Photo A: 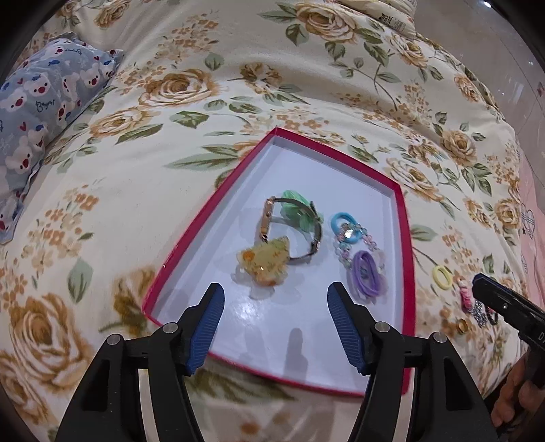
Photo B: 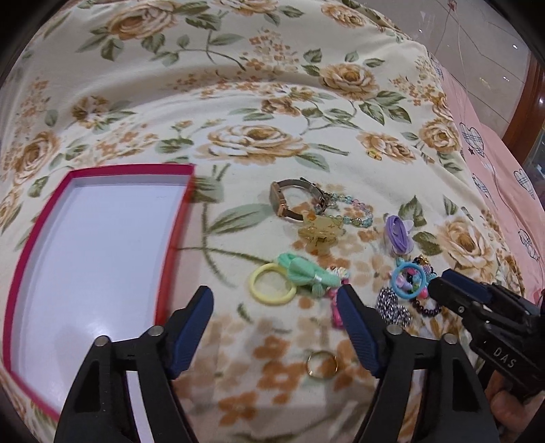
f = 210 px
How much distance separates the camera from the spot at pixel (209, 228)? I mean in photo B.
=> around 20.3 centimetres
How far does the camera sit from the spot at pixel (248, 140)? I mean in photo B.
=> around 29.4 centimetres
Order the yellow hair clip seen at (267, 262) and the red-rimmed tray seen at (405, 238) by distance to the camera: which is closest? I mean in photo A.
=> the yellow hair clip
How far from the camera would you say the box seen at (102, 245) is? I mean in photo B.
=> around 16.5 centimetres
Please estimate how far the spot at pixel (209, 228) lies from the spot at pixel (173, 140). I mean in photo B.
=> around 18.8 centimetres
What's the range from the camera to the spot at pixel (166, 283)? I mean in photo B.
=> around 14.8 centimetres
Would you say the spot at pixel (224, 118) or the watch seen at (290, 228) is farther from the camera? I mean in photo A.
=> the spot at pixel (224, 118)
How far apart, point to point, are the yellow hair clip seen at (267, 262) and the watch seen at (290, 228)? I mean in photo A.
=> around 6.7 centimetres
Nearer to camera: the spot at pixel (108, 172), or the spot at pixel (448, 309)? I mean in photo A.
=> the spot at pixel (448, 309)
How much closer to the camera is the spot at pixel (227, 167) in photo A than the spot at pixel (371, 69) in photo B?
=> 19.0 centimetres
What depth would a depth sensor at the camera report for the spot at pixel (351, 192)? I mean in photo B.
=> around 25.9 centimetres
